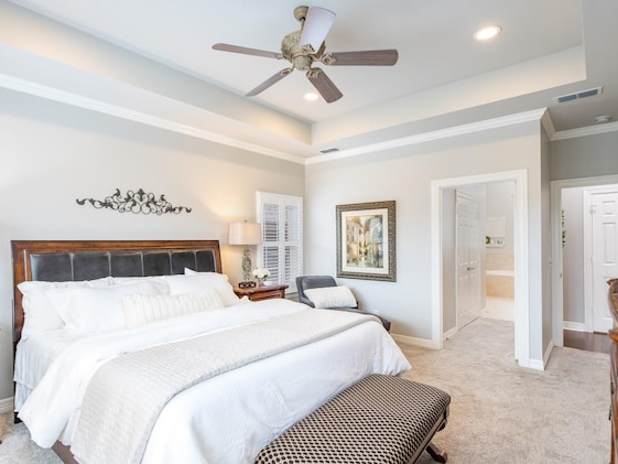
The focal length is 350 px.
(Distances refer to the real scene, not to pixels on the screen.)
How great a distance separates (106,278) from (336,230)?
3204mm

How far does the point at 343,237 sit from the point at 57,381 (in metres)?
3.92

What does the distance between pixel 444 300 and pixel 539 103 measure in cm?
258

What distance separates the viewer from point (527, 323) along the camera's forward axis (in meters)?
3.89

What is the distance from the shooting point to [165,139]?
12.8 ft

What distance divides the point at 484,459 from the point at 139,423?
6.95 ft

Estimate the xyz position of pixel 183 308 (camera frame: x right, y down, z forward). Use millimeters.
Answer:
(-1047, 631, 2902)

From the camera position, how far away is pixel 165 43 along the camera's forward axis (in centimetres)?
292

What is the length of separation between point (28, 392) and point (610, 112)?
5.92 meters

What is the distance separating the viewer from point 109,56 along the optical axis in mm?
2875

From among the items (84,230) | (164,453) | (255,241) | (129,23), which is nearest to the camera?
(164,453)

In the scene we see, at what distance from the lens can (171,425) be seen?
4.68ft

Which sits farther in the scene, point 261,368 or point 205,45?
point 205,45

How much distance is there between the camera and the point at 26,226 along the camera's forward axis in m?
2.90

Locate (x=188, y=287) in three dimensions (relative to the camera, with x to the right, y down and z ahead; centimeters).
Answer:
(-114, 52, 330)

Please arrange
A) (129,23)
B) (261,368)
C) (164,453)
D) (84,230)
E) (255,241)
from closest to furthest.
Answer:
(164,453), (261,368), (129,23), (84,230), (255,241)

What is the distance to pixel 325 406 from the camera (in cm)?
199

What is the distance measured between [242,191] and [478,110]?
2921 millimetres

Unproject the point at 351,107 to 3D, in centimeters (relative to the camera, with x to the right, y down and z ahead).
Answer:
(52, -153, 438)

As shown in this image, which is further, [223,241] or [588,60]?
[223,241]

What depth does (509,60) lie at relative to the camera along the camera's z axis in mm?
3348

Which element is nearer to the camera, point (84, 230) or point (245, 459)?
point (245, 459)

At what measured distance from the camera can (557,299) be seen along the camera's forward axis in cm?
468
